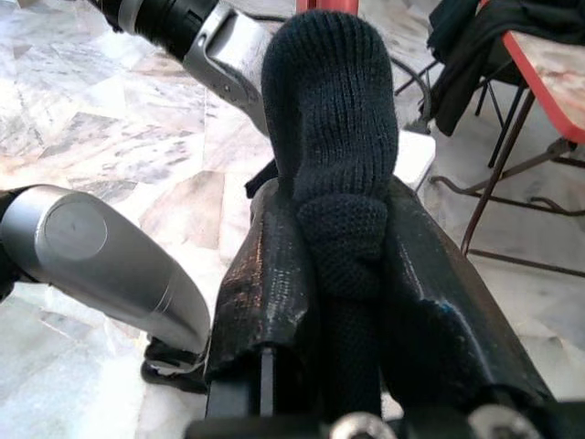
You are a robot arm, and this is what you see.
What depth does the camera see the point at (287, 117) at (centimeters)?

about 7.9 centimeters

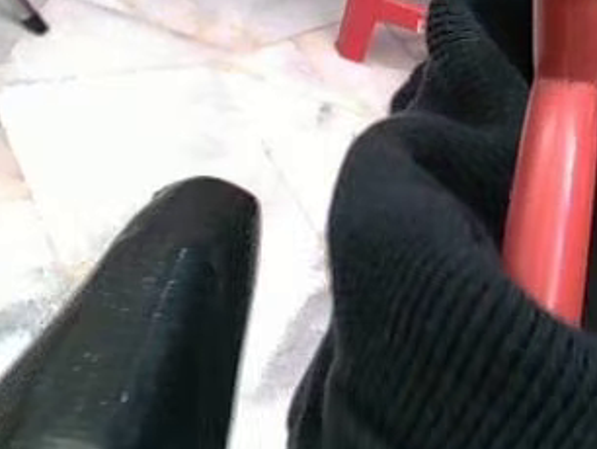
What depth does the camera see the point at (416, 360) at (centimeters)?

about 7.1 centimeters

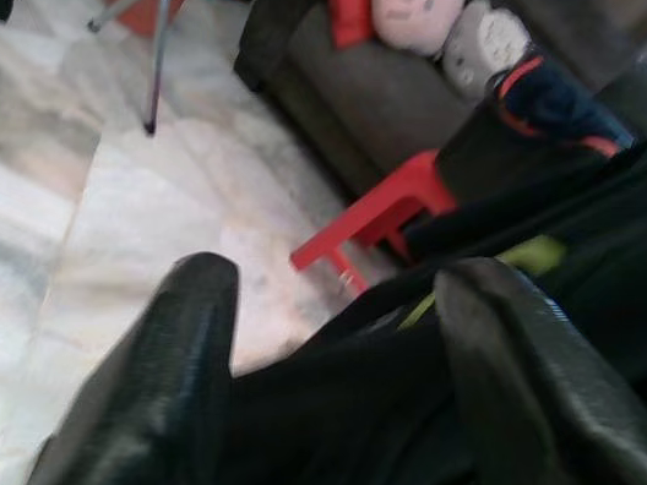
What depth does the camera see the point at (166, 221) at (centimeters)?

about 107.1 centimeters

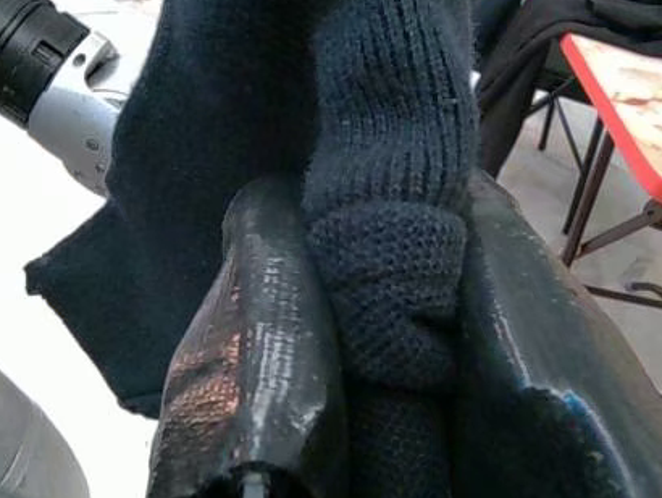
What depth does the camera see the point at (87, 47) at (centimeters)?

about 26.7 centimeters

